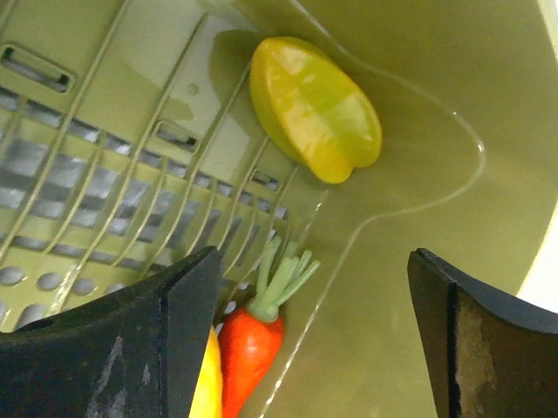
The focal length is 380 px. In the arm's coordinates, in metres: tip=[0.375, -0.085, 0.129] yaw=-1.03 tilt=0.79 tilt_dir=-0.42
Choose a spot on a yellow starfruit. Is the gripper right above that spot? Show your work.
Yellow starfruit: at (314, 109)
Going straight down, the gripper lands at: (207, 179)
Offset right in the image: about 0.043 m
Offset up in the image: about 0.043 m
Image right, in the arm's axes = (cos(yaw), sin(yaw)) = (cos(-1.03), sin(-1.03)) = (0.515, -0.857)
Image up, in the arm's axes = (-sin(yaw), cos(yaw)) = (0.857, 0.515)
Move = offset right * image right + offset up * image up = 0.043 * (0.515, -0.857) + 0.043 * (0.857, 0.515) = (0.059, -0.015) m
New position = tip + move = (0.375, -0.085) + (0.059, -0.015) = (0.434, -0.100) m
Length of the move = sqrt(0.059^2 + (-0.015)^2) = 0.061 m
Lined up (within 0.02 m)? 0.061 >= 0.02, so no
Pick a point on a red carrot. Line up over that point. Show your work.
Red carrot: at (248, 348)
Going straight down, the gripper lands at: (207, 179)
Offset right in the image: about -0.004 m
Offset up in the image: about -0.102 m
Image right, in the arm's axes = (cos(yaw), sin(yaw)) = (cos(-1.03), sin(-1.03)) = (0.515, -0.857)
Image up, in the arm's axes = (-sin(yaw), cos(yaw)) = (0.857, 0.515)
Move = offset right * image right + offset up * image up = -0.004 * (0.515, -0.857) + (-0.102) * (0.857, 0.515) = (-0.089, -0.049) m
New position = tip + move = (0.375, -0.085) + (-0.089, -0.049) = (0.286, -0.134) m
Length of the move = sqrt((-0.089)^2 + (-0.049)^2) = 0.102 m
Lined up before the move (within 0.02 m)? 0.102 >= 0.02, so no
